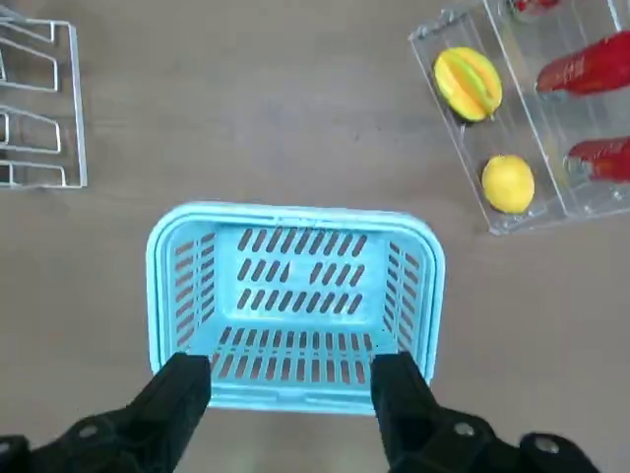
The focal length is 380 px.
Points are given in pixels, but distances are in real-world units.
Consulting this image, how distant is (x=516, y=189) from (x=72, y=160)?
0.64 metres

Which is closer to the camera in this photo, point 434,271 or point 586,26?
point 434,271

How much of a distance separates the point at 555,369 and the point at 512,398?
0.280ft

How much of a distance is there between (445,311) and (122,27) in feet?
2.09

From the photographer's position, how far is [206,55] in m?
0.54

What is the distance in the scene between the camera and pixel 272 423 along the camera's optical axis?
2.110ft

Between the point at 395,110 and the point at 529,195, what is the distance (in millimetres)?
219

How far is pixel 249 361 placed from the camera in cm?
50.0

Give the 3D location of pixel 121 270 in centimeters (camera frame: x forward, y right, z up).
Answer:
(59.6, -30.9, -4.7)

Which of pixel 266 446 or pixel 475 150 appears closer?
pixel 475 150

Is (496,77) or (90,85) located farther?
(90,85)

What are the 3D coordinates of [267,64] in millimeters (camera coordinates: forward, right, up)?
(540, -72, 251)

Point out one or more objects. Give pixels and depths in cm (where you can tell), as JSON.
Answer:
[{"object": "clear rack", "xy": [532, 117]}, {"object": "yellow fruit", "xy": [508, 182], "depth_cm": 51.0}]

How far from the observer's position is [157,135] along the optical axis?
0.56m

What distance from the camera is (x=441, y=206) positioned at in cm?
57.4

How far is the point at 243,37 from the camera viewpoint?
0.53m

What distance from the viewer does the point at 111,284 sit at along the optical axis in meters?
0.60

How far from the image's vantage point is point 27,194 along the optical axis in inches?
22.66
